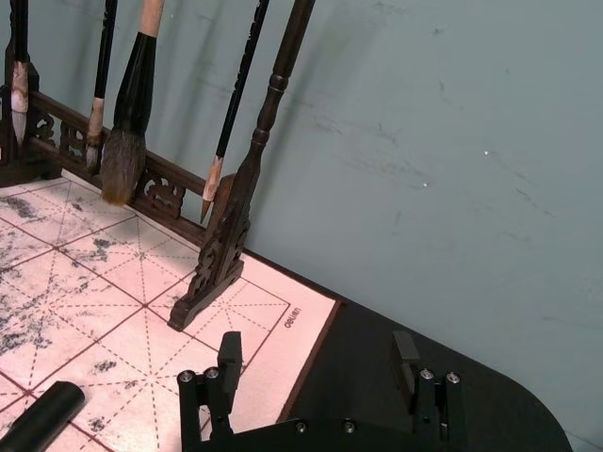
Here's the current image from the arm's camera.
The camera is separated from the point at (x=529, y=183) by 33.9 centimeters.
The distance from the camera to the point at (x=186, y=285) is 34.5 centimeters.
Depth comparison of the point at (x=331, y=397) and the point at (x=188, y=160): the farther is the point at (x=188, y=160).
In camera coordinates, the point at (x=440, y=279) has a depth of 39.1 centimeters.
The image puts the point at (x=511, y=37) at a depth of 31.0 centimeters.
